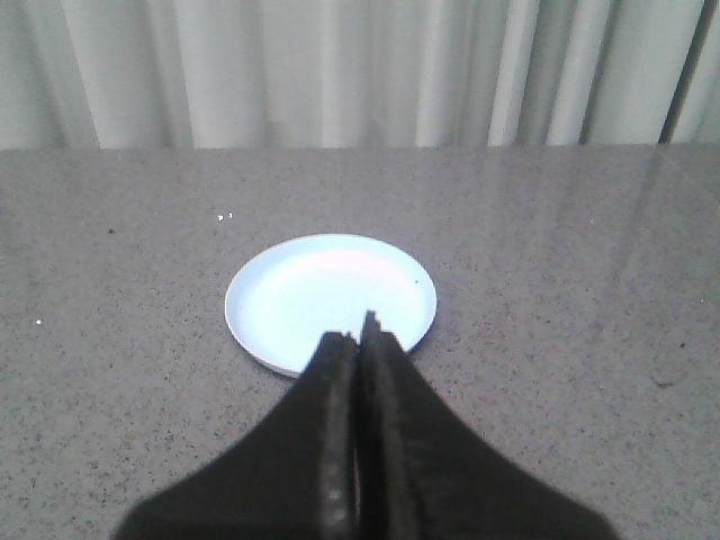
Question: Of point x=614, y=146 and point x=286, y=468, which sits deeper in the scene?
Answer: Point x=614, y=146

Question: What's the straight distance from point x=513, y=366 over to point x=438, y=178?
Answer: Approximately 31.5 cm

Question: What distance is there between point x=286, y=468 and point x=278, y=228?
Answer: Approximately 54.5 cm

Question: Estimate depth: point x=278, y=228.
Answer: Approximately 60.5 cm

